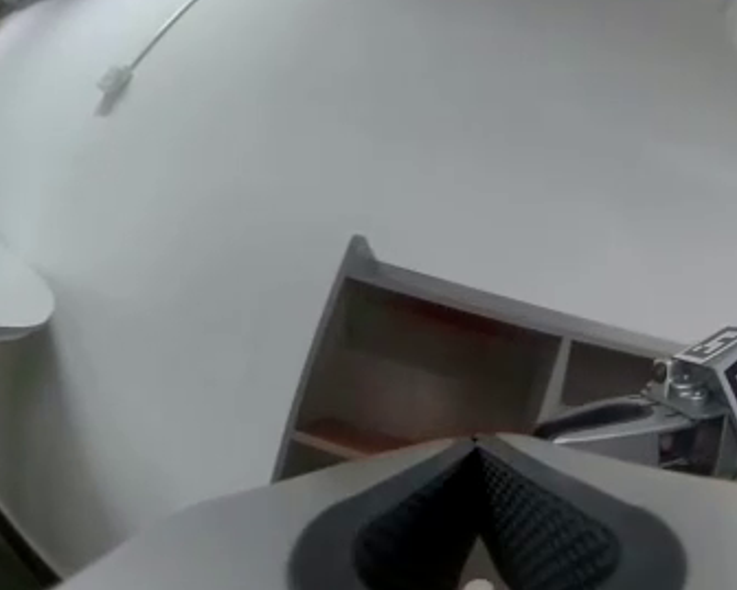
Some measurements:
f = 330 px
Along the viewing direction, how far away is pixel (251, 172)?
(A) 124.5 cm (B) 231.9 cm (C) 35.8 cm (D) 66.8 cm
(D)
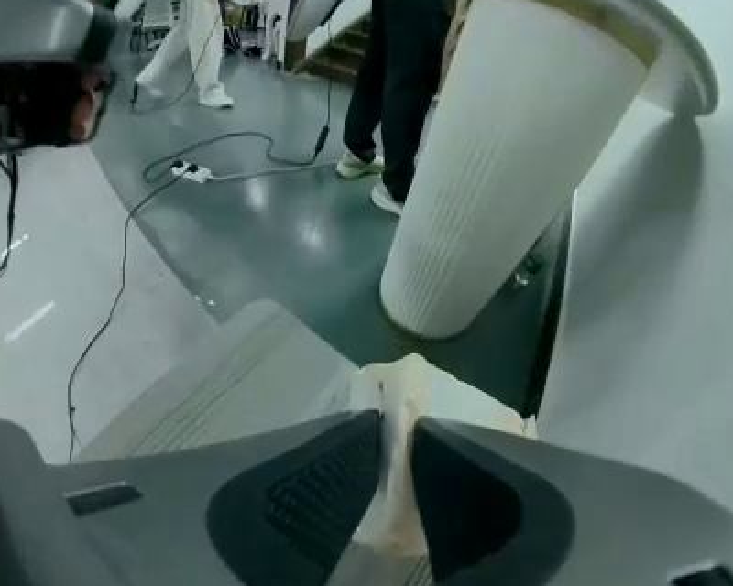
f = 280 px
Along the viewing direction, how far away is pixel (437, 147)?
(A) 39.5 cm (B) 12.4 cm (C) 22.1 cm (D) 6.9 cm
(A)
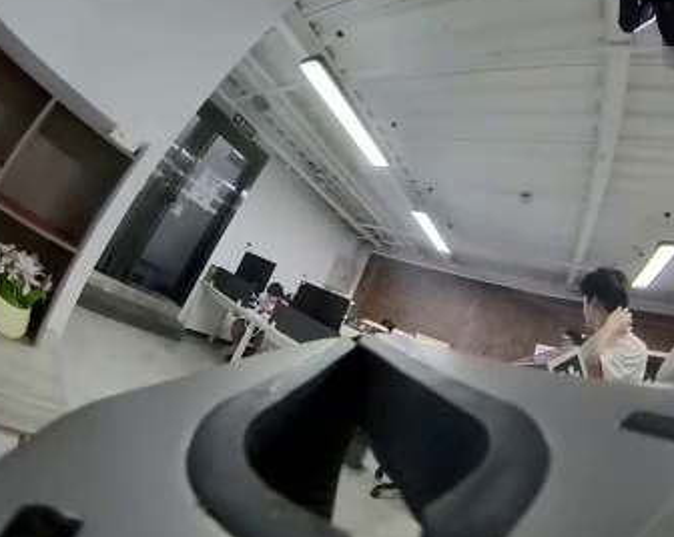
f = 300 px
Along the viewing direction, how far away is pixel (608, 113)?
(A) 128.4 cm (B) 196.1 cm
(A)
